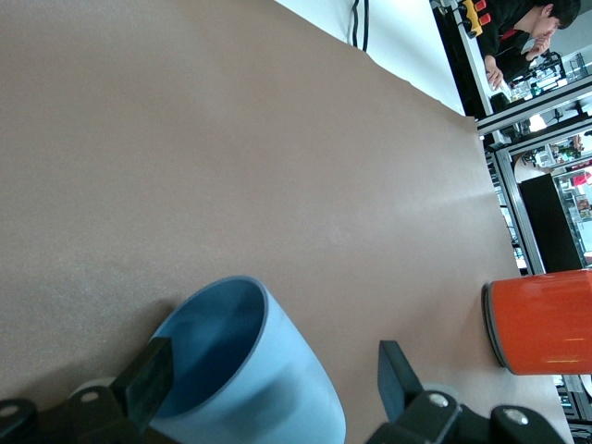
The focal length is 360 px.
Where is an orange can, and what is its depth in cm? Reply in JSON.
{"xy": [537, 316], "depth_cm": 60.4}
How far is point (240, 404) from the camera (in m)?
0.137
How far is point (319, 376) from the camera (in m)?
0.171
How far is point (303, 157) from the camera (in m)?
0.345
